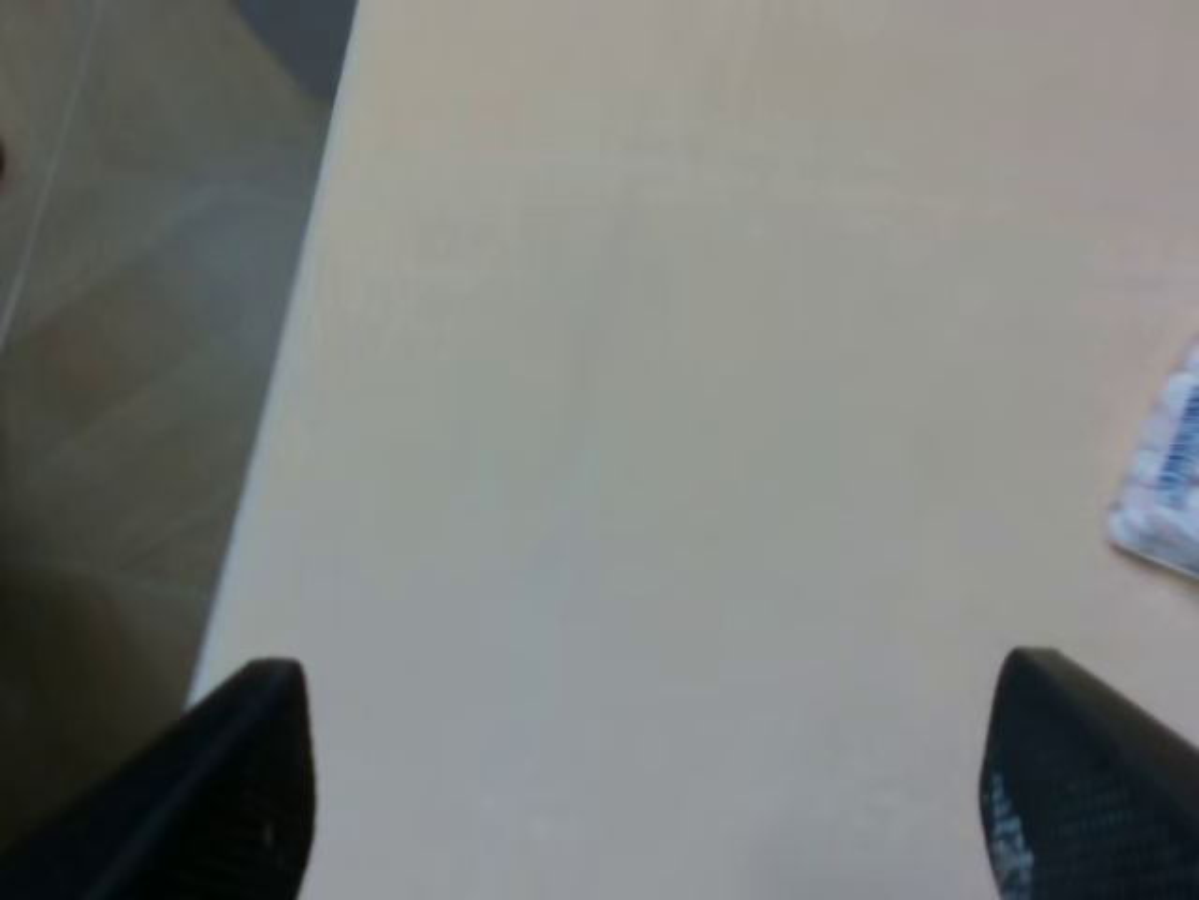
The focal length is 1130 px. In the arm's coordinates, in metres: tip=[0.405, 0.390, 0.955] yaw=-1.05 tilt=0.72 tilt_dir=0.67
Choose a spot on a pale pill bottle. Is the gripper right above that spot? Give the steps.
Pale pill bottle: at (1164, 480)
Where the gripper would land: (720, 783)
Gap right in the picture ≈ 0.120 m
Gap up in the picture ≈ 0.074 m
Picture right, in the arm's axes = (cos(yaw), sin(yaw)) = (cos(-1.05), sin(-1.05)) = (0.498, -0.867)
Picture up, in the arm's axes = (-sin(yaw), cos(yaw)) = (0.867, 0.498)
Move = gap right × picture right + gap up × picture up = 0.120 × (0.498, -0.867) + 0.074 × (0.867, 0.498) = (0.124, -0.067) m
Target = tip + move = (0.405, 0.390) + (0.124, -0.067) = (0.529, 0.323) m
Distance to move = √(0.124² + (-0.067)²) = 0.141 m
Lined up (within 0.02 m)? 0.141 ≥ 0.02, so no
